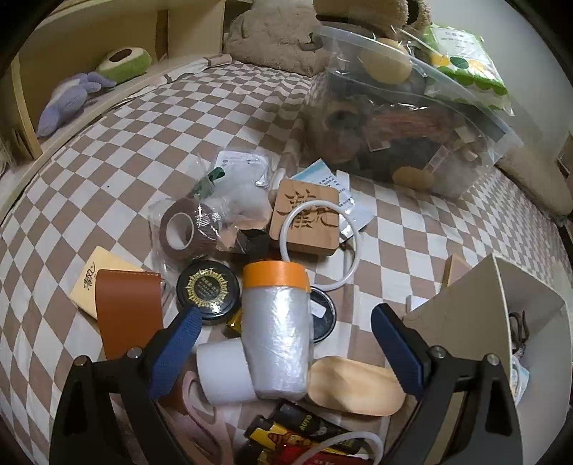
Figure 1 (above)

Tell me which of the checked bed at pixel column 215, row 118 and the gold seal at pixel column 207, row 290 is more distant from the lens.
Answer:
The checked bed
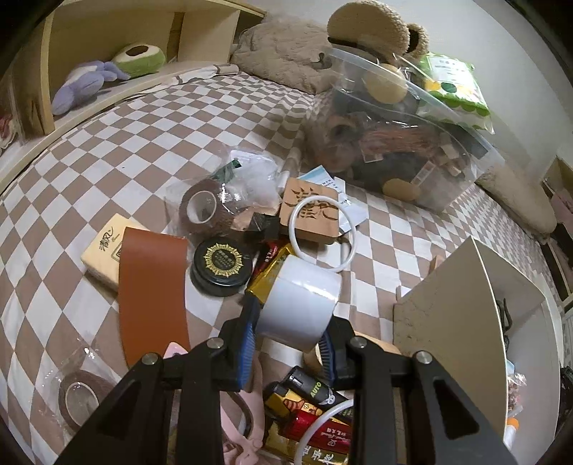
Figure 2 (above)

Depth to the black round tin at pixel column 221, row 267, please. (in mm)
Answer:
166 millimeters
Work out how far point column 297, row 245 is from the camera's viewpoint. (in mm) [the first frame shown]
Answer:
192 millimeters
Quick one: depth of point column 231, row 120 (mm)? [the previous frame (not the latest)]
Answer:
320 millimeters
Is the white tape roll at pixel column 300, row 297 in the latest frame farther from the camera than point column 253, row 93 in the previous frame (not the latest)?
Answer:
No
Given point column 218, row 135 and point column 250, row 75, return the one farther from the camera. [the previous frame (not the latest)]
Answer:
Point column 250, row 75
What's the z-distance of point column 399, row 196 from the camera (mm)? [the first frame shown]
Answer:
301 millimeters
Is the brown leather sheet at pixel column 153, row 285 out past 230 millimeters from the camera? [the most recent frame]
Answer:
No
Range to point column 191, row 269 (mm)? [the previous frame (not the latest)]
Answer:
158 millimeters
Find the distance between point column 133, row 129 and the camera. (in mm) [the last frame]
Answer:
258 millimeters
